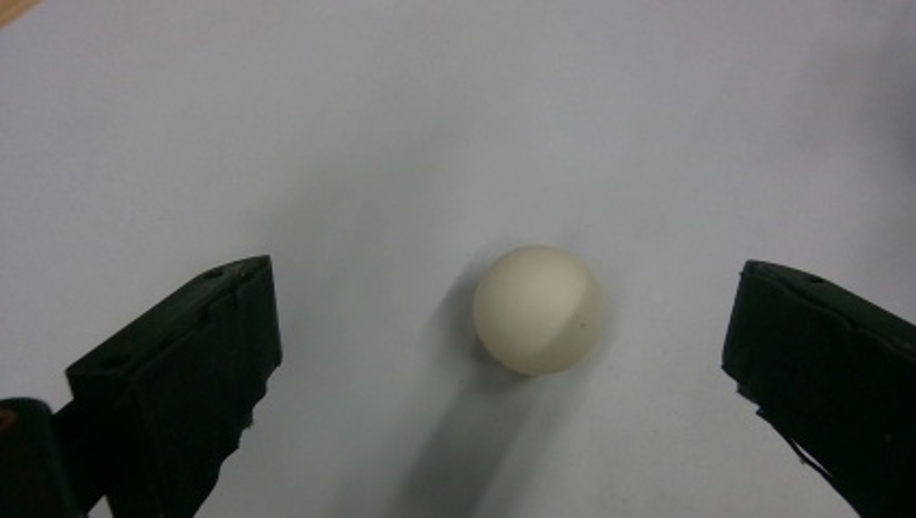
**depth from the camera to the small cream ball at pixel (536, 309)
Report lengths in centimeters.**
12.9 cm

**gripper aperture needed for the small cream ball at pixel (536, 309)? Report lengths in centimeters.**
3.9 cm

